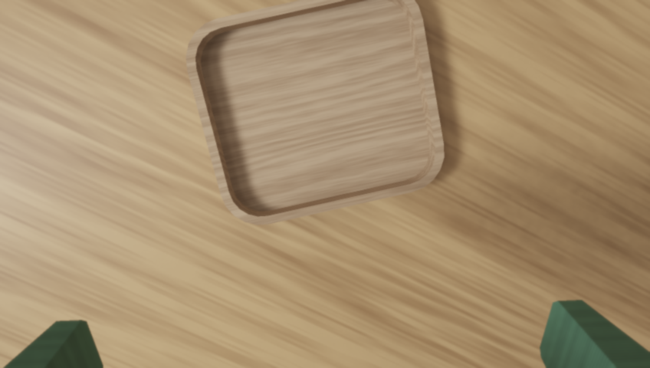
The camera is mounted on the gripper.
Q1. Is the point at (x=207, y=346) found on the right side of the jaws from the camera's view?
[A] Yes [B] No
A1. B

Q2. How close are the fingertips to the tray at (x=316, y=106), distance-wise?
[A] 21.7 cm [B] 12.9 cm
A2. B

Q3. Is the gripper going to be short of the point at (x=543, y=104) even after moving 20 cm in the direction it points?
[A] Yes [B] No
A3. B

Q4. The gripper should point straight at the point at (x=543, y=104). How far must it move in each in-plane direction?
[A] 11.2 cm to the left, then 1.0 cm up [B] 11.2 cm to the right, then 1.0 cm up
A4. B

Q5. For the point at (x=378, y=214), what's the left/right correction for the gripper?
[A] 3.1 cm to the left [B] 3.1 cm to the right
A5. B

